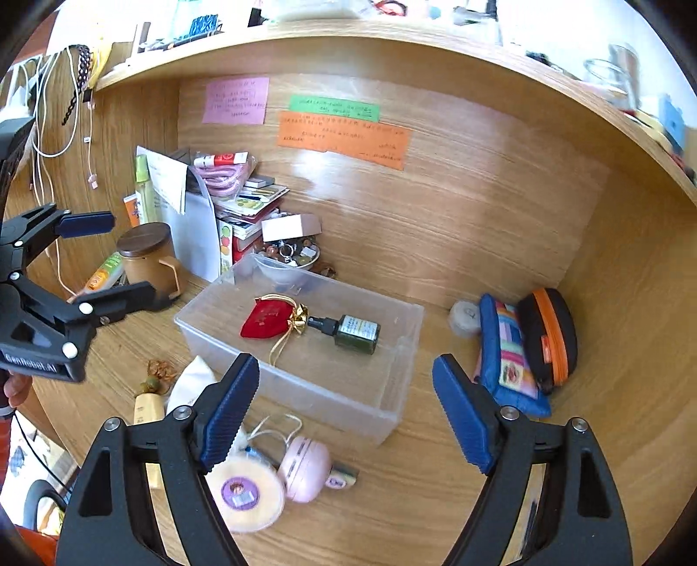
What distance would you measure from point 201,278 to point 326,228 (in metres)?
0.24

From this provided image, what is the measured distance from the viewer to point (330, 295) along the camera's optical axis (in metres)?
0.37

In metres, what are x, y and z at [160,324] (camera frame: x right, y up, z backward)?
(-0.276, -0.053, -0.333)

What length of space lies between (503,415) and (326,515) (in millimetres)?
225

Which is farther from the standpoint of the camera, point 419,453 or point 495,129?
point 495,129

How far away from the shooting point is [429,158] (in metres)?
0.34

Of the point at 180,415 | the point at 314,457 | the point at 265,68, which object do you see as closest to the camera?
the point at 180,415

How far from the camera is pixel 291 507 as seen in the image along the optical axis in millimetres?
190

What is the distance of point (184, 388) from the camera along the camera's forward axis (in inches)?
8.79

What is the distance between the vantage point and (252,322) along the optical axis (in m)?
0.35

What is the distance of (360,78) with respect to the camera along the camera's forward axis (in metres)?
0.30

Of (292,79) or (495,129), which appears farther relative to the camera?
(292,79)

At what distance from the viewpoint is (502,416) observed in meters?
0.07

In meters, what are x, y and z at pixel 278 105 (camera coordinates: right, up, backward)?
(-0.108, 0.300, -0.353)

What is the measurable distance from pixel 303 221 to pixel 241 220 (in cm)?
9.4

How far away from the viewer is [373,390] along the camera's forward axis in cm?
31.5

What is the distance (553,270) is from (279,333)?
1.470 ft

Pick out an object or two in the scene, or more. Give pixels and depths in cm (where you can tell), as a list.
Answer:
- red drawstring pouch (264, 322): 34.8 cm
- round puff (244, 496): 14.6 cm
- trinket bowl (290, 257)
- brown lidded mug (148, 257): 29.3 cm
- dark green spray bottle (355, 333): 33.3 cm
- clear plastic bin (301, 388)
